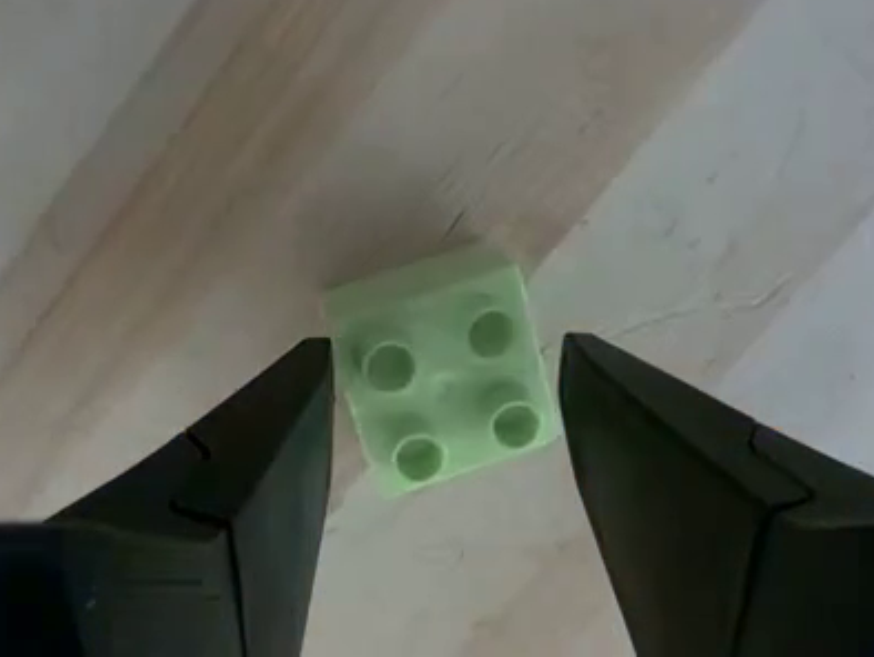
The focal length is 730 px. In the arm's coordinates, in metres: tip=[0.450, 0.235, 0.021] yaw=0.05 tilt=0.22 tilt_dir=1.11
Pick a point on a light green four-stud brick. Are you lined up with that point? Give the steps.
Light green four-stud brick: pixel (442, 398)
Going straight down, the gripper lands at: (460, 372)
Error right in the picture ~ -0.003 m
Error up in the picture ~ -0.004 m
Picture right, in the arm's axes = (cos(yaw), sin(yaw)) = (cos(0.05), sin(0.05)) = (0.999, 0.050)
Picture up, in the arm's axes = (-sin(yaw), cos(yaw)) = (-0.050, 0.999)
Move = error right * picture right + error up * picture up = -0.003 * (0.999, 0.050) + (-0.004) * (-0.050, 0.999) = (-0.003, -0.004) m
New position = tip + move = (0.450, 0.235) + (-0.003, -0.004) = (0.447, 0.231) m
Length of the move = sqrt((-0.003)**2 + (-0.004)**2) = 0.005 m
Lined up (within 0.02 m)? 0.005 < 0.02, so yes
